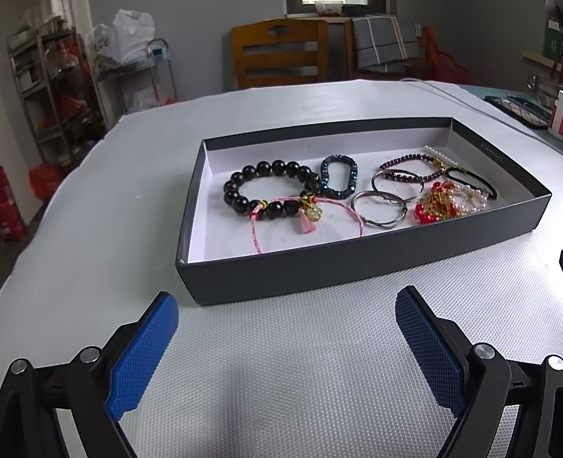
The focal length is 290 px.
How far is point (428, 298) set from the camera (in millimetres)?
165

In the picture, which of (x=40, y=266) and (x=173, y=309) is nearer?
(x=173, y=309)

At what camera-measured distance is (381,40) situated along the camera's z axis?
973 millimetres

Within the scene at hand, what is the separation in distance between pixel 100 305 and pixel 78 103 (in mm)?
2466

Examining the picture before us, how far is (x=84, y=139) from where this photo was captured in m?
2.155

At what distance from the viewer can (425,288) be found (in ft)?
0.565

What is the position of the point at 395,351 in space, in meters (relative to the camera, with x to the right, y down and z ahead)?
(0.063, 0.069, 0.144)

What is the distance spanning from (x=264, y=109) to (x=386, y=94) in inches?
9.66

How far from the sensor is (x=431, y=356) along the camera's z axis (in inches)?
3.04

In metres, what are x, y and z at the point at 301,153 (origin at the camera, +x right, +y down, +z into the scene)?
(0.021, -0.079, 0.299)

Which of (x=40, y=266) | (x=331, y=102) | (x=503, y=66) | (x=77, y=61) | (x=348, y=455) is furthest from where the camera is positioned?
(x=77, y=61)

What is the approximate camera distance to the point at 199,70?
1.129 m

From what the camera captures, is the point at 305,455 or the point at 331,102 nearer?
the point at 305,455

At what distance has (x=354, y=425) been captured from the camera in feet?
0.379

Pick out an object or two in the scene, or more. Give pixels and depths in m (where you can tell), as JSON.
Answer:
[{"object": "blue beaded bracelet", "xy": [339, 177]}, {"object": "pink cord bracelet", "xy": [307, 213]}, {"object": "black bead bracelet", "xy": [246, 177]}, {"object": "dark grey box", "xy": [334, 263], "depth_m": 0.166}, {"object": "purple bead bracelet", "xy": [410, 169]}, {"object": "black hair tie", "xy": [474, 182]}]

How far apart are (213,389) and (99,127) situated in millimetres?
2869

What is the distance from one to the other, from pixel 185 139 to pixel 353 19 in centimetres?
101.5

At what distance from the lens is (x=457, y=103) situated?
18.21 inches
